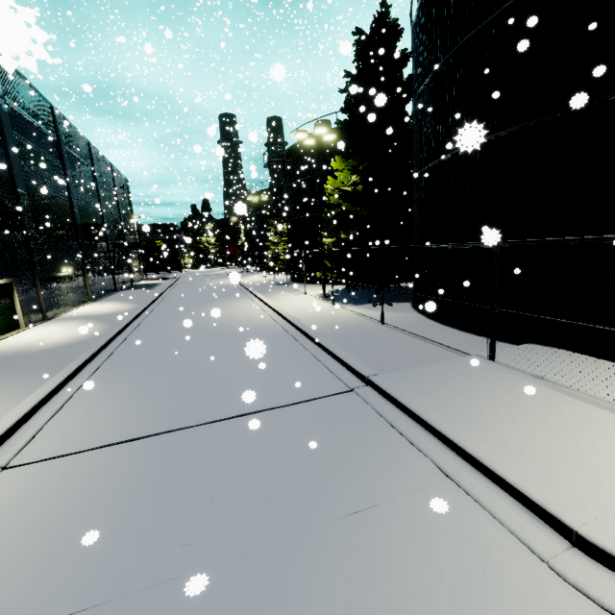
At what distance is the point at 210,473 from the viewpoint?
4766mm

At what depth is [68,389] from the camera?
763 centimetres

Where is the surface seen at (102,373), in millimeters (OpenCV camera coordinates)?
(-6297, 2020, 9438)

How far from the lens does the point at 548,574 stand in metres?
3.04

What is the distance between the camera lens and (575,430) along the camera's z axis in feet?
15.7

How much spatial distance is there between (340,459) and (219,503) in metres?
1.87

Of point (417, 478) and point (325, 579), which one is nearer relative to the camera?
point (325, 579)

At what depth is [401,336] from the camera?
421 inches

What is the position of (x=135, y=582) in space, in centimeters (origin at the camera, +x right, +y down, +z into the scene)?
(-179, 288, 322)

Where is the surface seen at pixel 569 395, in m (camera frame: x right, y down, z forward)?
(4.95, 1.66, 5.81)

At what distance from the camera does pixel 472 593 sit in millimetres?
2916

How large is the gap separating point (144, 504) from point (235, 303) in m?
17.3

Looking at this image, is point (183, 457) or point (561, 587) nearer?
point (561, 587)

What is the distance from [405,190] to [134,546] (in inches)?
673

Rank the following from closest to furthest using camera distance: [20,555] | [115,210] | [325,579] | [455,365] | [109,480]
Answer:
[325,579] < [20,555] < [109,480] < [455,365] < [115,210]

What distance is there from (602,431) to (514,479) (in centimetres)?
209

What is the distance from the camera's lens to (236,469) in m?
4.81

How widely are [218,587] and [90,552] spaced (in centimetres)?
170

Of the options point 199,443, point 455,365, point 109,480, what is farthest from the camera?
point 455,365

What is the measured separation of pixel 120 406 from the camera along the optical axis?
7.15 m

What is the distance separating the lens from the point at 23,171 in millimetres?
18375

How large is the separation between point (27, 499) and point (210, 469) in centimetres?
261

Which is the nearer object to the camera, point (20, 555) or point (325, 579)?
point (325, 579)
